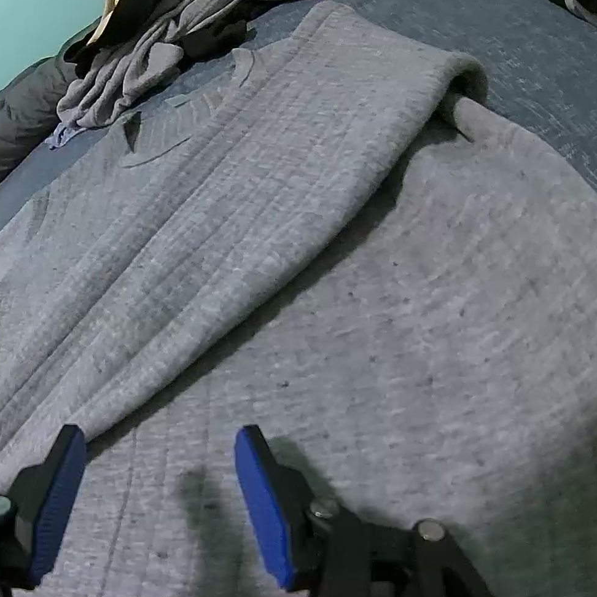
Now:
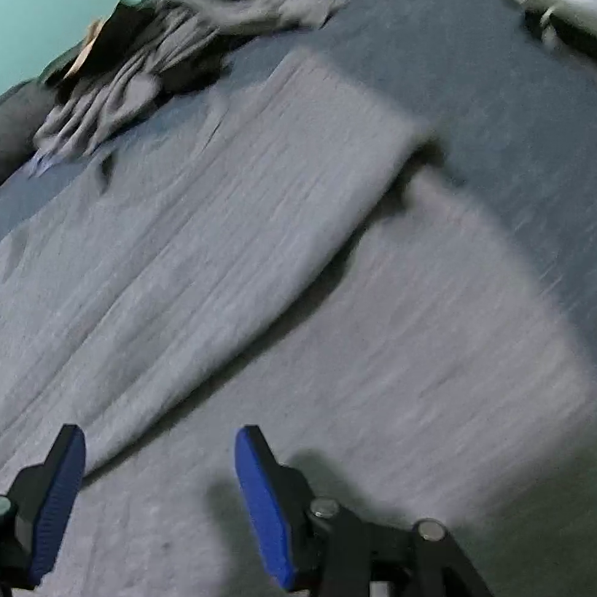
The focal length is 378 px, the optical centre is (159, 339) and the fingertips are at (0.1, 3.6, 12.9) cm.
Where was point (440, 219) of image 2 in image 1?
[489, 143]
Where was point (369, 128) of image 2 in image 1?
[406, 63]
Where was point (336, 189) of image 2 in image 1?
[376, 121]
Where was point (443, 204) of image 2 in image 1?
[490, 130]
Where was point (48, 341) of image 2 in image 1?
[66, 292]
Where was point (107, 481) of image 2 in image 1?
[119, 448]
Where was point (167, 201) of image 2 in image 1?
[195, 147]
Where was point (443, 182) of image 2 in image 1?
[486, 111]
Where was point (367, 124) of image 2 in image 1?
[404, 59]
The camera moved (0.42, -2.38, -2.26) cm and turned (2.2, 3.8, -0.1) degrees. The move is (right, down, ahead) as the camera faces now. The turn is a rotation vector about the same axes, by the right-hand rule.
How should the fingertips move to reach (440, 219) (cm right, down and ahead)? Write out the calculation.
Match in image 1: (489, 143)
Lens distortion: too large to triangulate
Depth by eye ≈ 13.4 cm
Right of the camera ≈ 13.2 cm
Down from the camera ≈ -5.6 cm
From the fingertips = (right, down, depth) − fingertips = (13.2, -5.6, 13.4) − (0.1, 3.6, 12.9) = (13.1, -9.2, 0.5) cm
Is that point where the fingertips would close? no
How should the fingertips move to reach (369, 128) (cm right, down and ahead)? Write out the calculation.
Match in image 1: (406, 63)
Lens distortion: too large to triangulate
Depth by eye ≈ 17.9 cm
Right of the camera ≈ 12.9 cm
Down from the camera ≈ -12.9 cm
From the fingertips = (right, down, depth) − fingertips = (12.9, -12.9, 17.9) − (0.1, 3.6, 12.9) = (12.8, -16.5, 5.0) cm
Is that point where the fingertips would close? no
